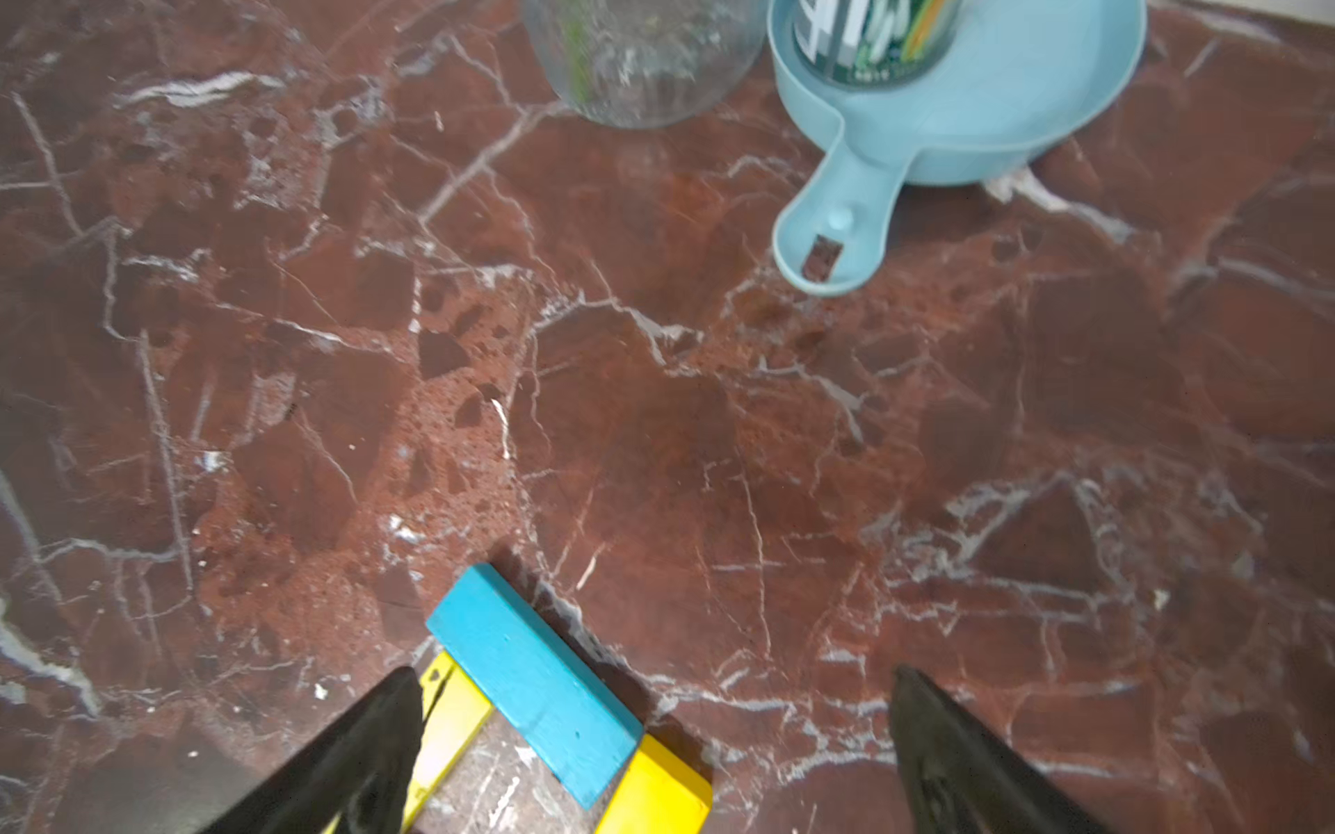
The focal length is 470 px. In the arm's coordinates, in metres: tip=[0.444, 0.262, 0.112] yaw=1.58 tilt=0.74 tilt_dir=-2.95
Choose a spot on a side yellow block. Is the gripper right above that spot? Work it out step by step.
Side yellow block: pixel (665, 794)
Where the gripper would land: (694, 622)
Gap right in the picture ≈ -0.010 m
Gap up in the picture ≈ -0.051 m
Picture right, in the arm's axes = (cos(yaw), sin(yaw)) = (cos(1.58), sin(1.58)) = (-0.009, 1.000)
Picture up, in the arm's axes = (-sin(yaw), cos(yaw)) = (-1.000, -0.009)
Move = gap right × picture right + gap up × picture up = -0.010 × (-0.009, 1.000) + (-0.051) × (-1.000, -0.009) = (0.051, -0.010) m
Target = tip + move = (0.444, 0.262) + (0.051, -0.010) = (0.495, 0.252) m
Distance to move = √(0.051² + (-0.010)²) = 0.052 m
Lined up (within 0.02 m)? 0.052 ≥ 0.02, so no
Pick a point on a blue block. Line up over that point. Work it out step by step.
Blue block: pixel (526, 670)
Where the gripper would land: (694, 622)
Gap right in the picture ≈ -0.063 m
Gap up in the picture ≈ -0.015 m
Picture right, in the arm's axes = (cos(yaw), sin(yaw)) = (cos(1.58), sin(1.58)) = (-0.009, 1.000)
Picture up, in the arm's axes = (-sin(yaw), cos(yaw)) = (-1.000, -0.009)
Move = gap right × picture right + gap up × picture up = -0.063 × (-0.009, 1.000) + (-0.015) × (-1.000, -0.009) = (0.016, -0.063) m
Target = tip + move = (0.444, 0.262) + (0.016, -0.063) = (0.460, 0.199) m
Distance to move = √(0.016² + (-0.063)²) = 0.065 m
Lined up to begin with (within 0.02 m)? 0.065 ≥ 0.02, so no
